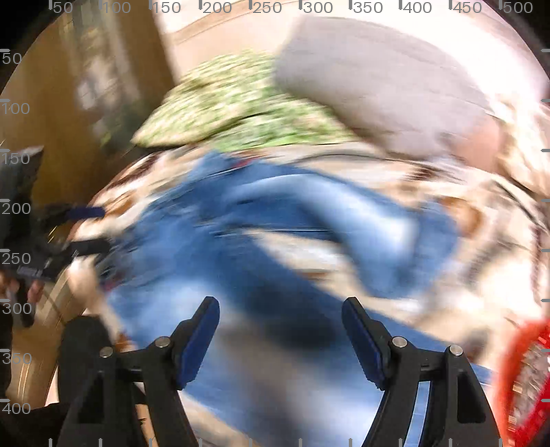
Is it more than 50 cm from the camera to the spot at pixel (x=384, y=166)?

No

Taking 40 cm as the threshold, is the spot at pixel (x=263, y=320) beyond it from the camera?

No

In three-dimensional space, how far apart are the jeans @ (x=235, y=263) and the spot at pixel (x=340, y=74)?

Somewhere around 47.4 cm.

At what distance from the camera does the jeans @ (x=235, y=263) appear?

Approximately 24.4 cm.

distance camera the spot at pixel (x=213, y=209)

Its depth is about 30.4 cm.

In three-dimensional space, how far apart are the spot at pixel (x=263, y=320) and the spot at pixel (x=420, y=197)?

Estimated: 30.9 cm.

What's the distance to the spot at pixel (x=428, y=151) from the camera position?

Its depth is about 33.5 cm.

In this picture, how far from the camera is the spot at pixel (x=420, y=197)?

About 29.0 cm.

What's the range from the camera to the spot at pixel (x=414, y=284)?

Looks like 19.3 cm.

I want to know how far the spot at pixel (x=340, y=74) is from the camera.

It's 36.1 cm away.

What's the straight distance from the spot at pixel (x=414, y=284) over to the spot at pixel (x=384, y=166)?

25.4 cm or so.

